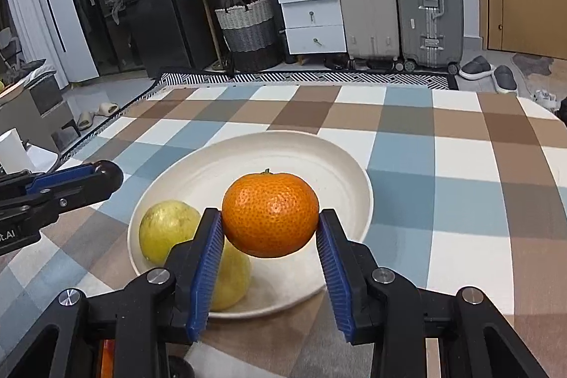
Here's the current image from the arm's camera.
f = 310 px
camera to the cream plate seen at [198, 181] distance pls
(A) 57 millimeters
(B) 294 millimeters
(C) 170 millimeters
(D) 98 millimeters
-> B
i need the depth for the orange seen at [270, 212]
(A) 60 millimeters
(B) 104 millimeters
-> B
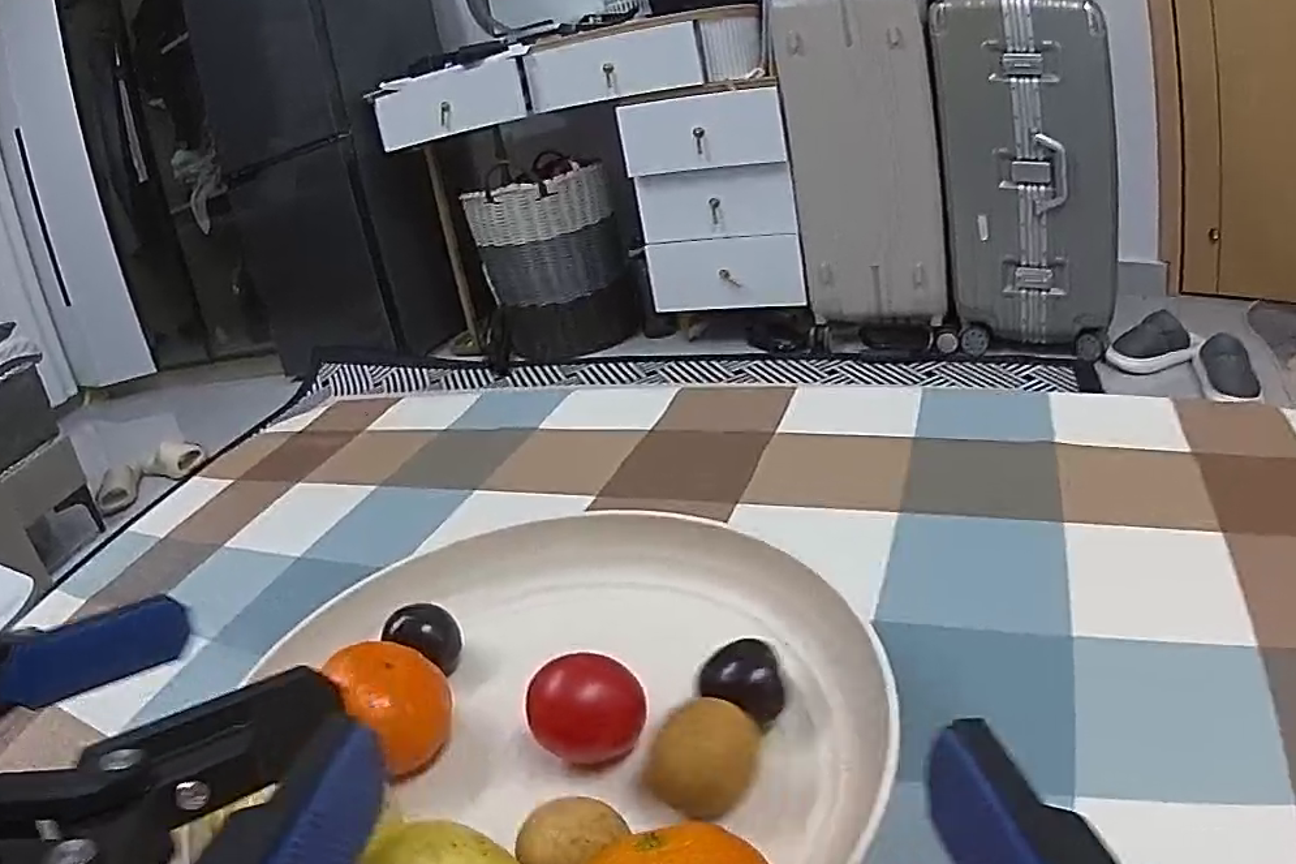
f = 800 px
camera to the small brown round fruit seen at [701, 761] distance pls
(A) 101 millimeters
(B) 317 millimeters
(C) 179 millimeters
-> C
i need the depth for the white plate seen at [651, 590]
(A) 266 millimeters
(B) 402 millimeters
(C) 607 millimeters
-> A
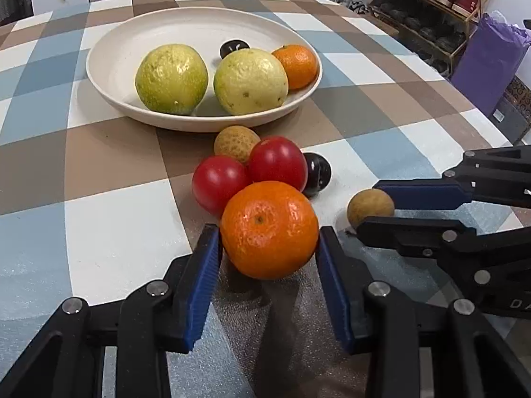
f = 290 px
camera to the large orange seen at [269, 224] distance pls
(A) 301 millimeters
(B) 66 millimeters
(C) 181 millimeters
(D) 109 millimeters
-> D
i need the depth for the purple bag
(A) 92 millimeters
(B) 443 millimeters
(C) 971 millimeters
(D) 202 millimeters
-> C
